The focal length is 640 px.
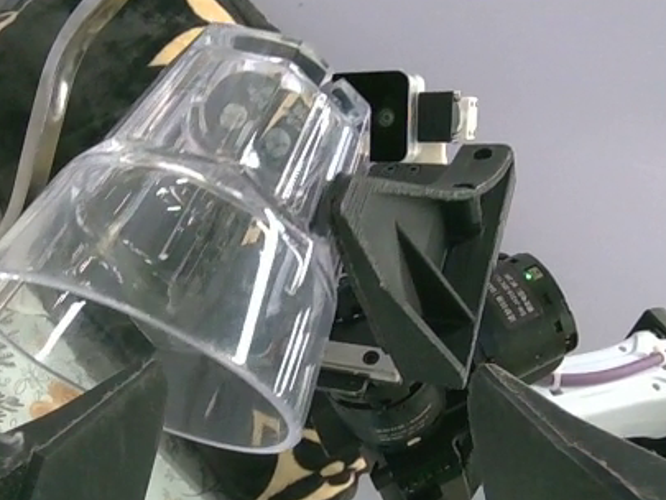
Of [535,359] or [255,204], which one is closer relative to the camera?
[255,204]

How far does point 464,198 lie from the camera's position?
0.207 m

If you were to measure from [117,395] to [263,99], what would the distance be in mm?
75

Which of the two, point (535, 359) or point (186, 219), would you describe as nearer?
point (186, 219)

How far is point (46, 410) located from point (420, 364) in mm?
433

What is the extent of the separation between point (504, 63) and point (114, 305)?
2.419 feet

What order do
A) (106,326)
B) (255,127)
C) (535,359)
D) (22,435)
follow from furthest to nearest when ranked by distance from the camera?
(535,359)
(106,326)
(255,127)
(22,435)

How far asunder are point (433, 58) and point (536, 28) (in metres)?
0.122

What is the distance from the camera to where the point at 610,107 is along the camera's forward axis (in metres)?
0.756

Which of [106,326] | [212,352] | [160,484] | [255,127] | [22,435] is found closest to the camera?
[22,435]

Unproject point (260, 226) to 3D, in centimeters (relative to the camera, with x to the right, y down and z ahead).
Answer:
(-1.5, -0.5, 13.4)

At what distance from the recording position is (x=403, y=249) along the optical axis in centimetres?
18.1

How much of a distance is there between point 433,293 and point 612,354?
0.945 ft

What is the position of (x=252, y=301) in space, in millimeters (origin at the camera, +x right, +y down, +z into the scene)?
(-16, 10, 127)

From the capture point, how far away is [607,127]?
75.9cm

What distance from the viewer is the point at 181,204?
129 millimetres

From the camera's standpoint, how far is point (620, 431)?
40.6 centimetres

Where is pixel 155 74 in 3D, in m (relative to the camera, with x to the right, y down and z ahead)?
(-0.162, -0.159, 0.591)

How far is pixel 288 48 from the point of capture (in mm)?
163

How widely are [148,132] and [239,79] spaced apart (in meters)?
0.026

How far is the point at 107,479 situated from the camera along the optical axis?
110 millimetres

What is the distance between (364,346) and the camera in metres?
0.236

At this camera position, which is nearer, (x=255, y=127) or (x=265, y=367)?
(x=265, y=367)
